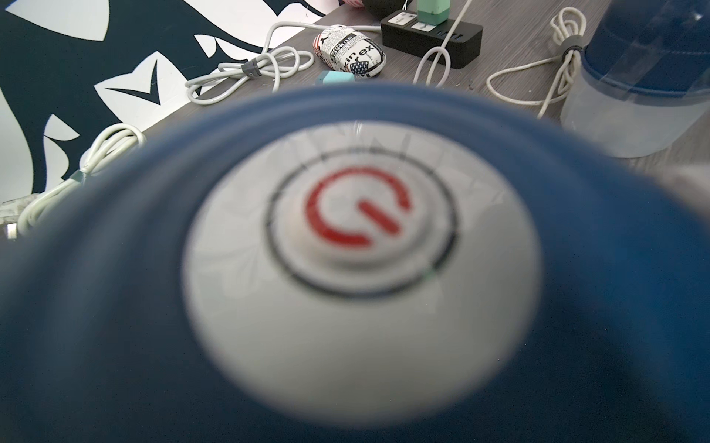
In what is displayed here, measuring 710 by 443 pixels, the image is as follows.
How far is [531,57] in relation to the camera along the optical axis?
0.320 meters

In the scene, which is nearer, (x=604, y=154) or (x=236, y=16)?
(x=604, y=154)

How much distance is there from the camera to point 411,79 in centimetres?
34.2

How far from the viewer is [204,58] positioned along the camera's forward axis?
470mm

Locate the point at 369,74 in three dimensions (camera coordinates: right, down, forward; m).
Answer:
(0.011, -0.181, 0.345)

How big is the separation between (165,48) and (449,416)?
0.600 m

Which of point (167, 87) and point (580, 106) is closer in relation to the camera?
point (580, 106)

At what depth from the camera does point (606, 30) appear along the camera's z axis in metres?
0.171

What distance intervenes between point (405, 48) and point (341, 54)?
0.102 metres

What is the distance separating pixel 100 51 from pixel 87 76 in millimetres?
41

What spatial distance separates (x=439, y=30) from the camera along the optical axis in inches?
13.32

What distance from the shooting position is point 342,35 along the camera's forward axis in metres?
0.375

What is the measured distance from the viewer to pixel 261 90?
410 mm

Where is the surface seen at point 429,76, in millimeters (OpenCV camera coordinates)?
(90, -170, 329)

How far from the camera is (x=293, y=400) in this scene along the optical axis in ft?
0.215

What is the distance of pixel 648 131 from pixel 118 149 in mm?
570
